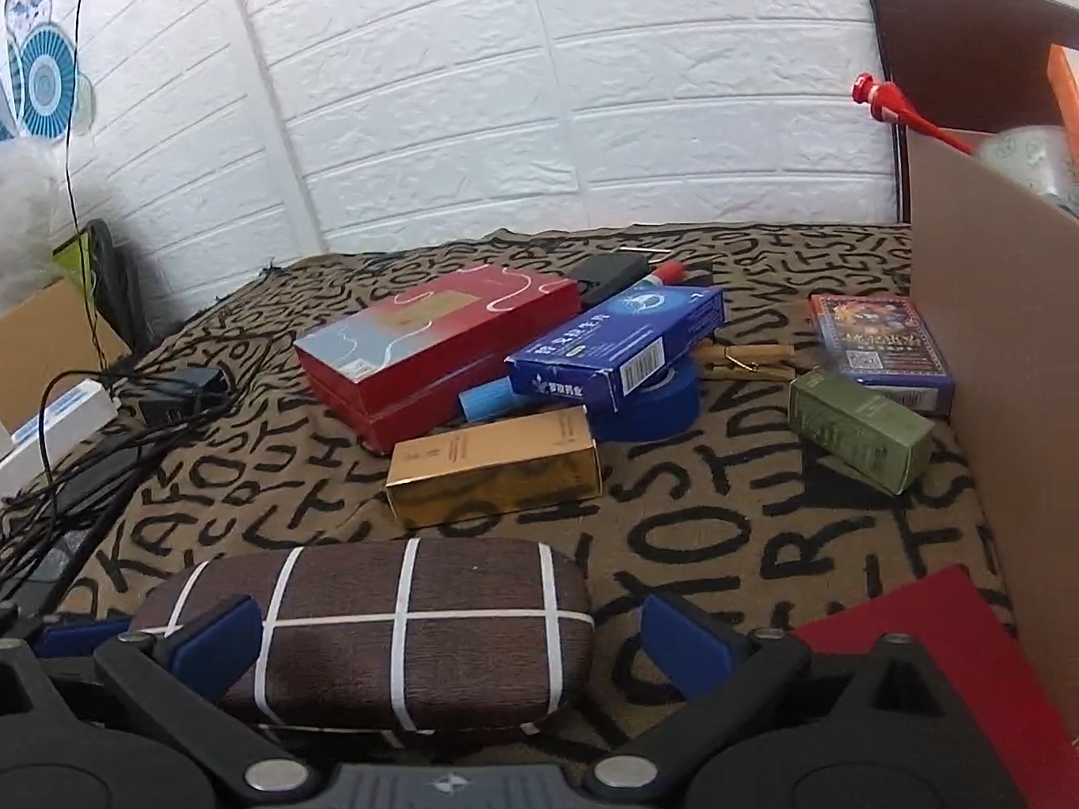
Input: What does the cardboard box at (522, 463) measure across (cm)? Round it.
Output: Around 4 centimetres across.
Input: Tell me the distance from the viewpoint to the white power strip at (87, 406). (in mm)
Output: Looks like 407 millimetres.
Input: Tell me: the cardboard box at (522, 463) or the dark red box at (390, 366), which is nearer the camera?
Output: Closer: the cardboard box
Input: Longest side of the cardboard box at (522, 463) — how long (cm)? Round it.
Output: It's about 8 centimetres long.
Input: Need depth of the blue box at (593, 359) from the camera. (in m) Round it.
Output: 0.22 metres.
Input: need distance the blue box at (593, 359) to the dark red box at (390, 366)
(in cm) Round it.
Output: Roughly 9 centimetres in a straight line.
